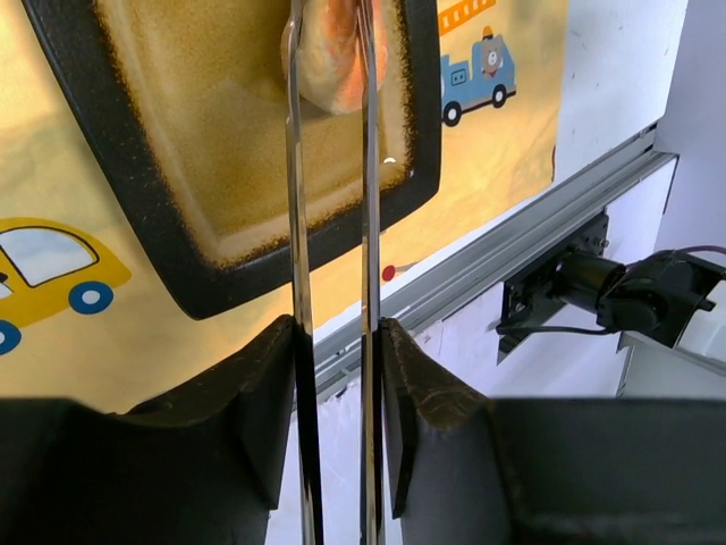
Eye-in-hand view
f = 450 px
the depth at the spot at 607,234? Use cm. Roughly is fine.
approximately 58 cm
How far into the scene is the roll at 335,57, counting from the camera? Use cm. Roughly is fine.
approximately 20 cm
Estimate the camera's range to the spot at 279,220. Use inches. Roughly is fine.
approximately 10 in
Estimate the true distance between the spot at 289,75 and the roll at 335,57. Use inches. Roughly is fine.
approximately 1 in
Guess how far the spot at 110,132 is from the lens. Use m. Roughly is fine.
approximately 0.18 m
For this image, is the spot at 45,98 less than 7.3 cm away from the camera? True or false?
false
